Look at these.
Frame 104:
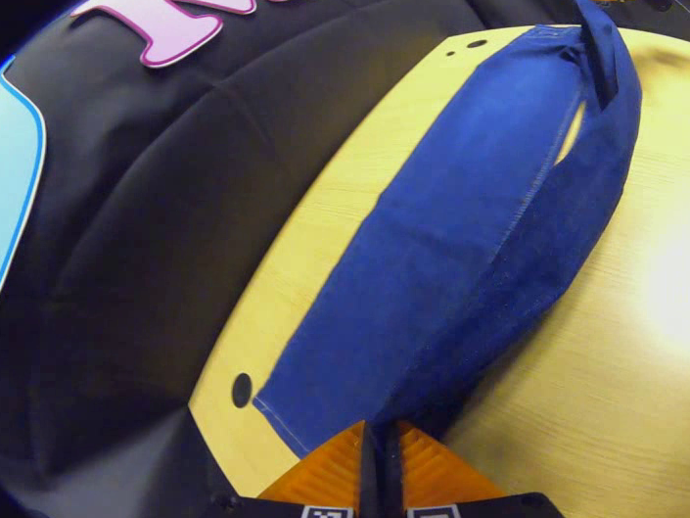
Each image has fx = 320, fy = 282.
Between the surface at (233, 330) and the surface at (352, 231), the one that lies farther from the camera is the surface at (233, 330).
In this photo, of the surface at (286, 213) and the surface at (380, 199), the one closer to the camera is the surface at (380, 199).
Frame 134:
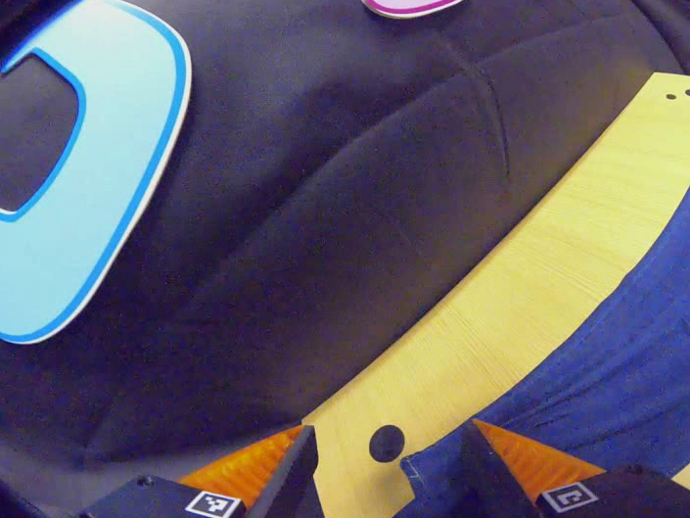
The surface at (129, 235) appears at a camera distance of 0.16 metres.
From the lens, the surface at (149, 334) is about 0.20 metres away.
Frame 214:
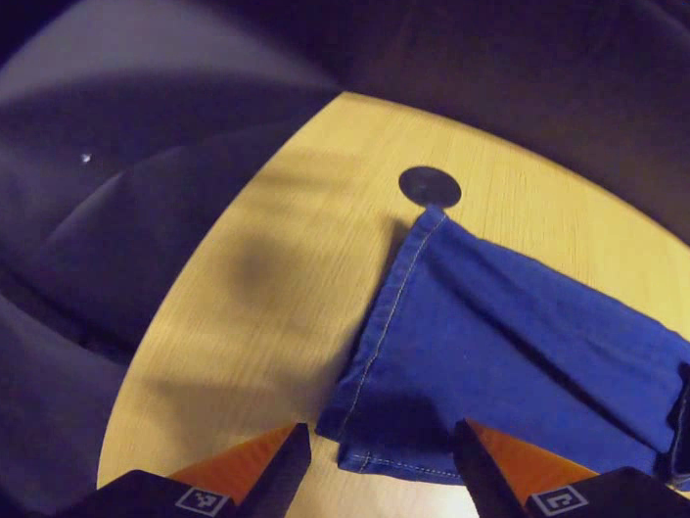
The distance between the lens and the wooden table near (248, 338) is 0.18 metres.
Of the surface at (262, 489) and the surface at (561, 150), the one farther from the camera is the surface at (561, 150).
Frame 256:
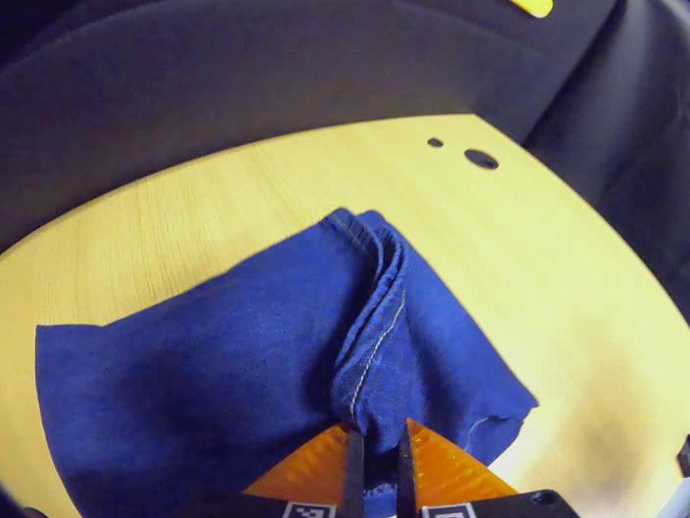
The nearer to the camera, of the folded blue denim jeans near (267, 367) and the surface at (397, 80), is the folded blue denim jeans near (267, 367).
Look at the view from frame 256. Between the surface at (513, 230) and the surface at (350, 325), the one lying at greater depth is the surface at (513, 230).
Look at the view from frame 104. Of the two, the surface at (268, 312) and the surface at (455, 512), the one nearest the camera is the surface at (455, 512).
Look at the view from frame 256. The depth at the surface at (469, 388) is 0.16 metres.
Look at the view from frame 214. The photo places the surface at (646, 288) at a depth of 0.20 metres.
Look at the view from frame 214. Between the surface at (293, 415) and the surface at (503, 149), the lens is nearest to the surface at (293, 415).
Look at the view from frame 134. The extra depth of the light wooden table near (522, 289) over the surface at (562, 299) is 0.04 metres.
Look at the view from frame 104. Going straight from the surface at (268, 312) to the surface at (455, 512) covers 0.38 metres.
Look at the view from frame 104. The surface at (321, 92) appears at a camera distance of 0.41 metres.
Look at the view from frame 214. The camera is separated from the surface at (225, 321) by 0.18 metres.
